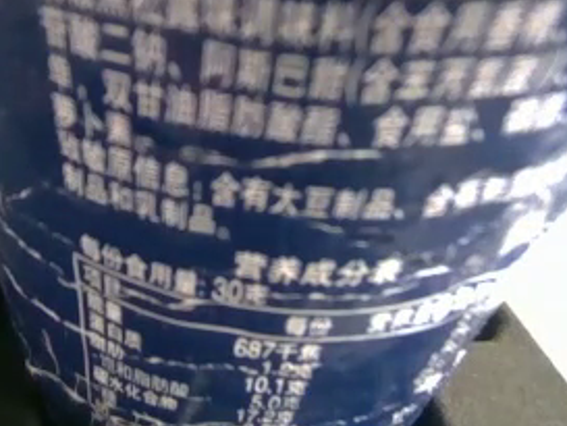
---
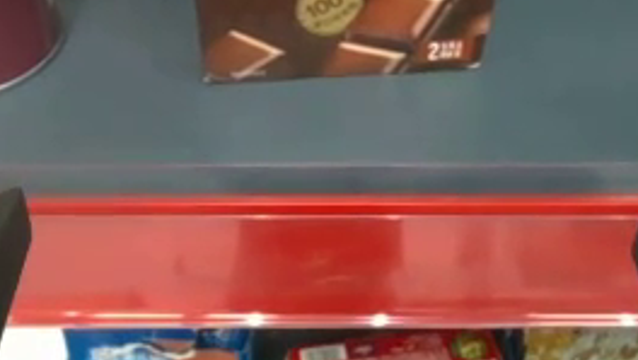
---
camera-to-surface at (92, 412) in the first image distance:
6.5 centimeters
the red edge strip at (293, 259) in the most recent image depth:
22.2 centimeters
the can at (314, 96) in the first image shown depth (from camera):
3.8 centimeters
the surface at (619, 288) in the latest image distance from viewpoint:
22.7 centimeters
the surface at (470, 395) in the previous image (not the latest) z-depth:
7.9 centimeters
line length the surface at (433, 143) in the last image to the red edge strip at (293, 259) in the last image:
5.1 centimeters
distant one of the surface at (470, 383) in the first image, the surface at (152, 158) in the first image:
the surface at (470, 383) in the first image
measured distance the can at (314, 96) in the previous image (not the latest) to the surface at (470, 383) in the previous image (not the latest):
5.3 centimeters
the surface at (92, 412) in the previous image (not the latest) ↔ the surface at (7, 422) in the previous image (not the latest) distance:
0.9 centimeters
